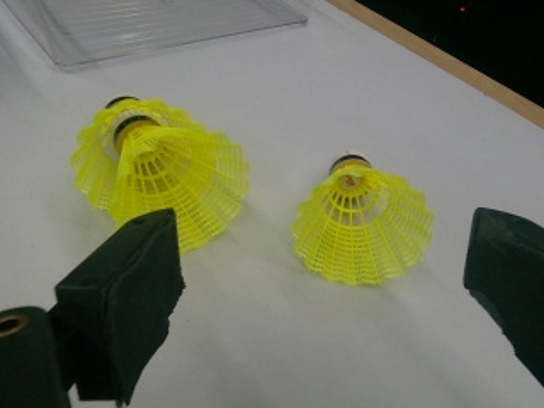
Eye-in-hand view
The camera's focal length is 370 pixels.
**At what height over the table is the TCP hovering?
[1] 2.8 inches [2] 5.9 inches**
[1] 2.8 inches

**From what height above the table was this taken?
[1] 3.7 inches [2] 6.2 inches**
[2] 6.2 inches

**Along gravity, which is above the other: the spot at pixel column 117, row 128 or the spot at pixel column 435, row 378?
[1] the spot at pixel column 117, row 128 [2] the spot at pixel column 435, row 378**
[1] the spot at pixel column 117, row 128

